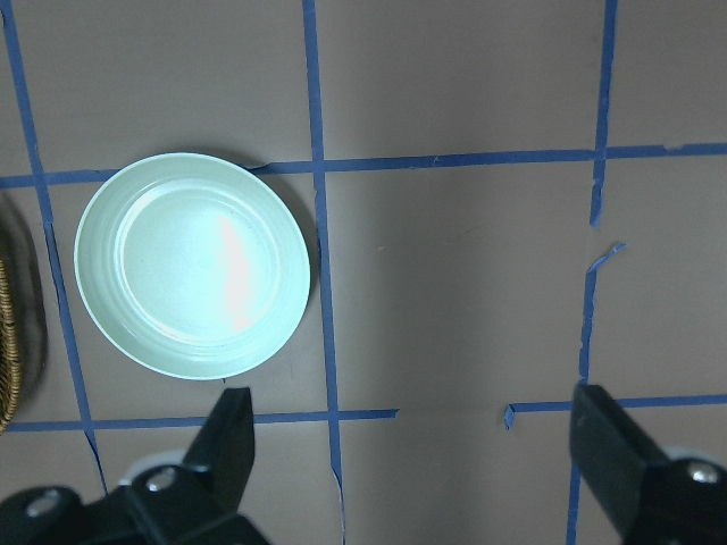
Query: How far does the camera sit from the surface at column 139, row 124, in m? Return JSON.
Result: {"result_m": 0.437}
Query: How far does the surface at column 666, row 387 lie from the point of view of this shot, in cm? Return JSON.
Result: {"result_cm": 50.0}
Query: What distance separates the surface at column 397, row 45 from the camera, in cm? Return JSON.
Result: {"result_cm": 42.3}
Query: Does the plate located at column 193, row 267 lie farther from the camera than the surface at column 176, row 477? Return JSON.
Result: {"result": true}
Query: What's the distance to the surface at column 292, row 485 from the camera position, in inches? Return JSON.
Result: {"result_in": 20.7}
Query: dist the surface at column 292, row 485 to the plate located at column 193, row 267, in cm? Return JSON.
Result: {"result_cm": 23.7}
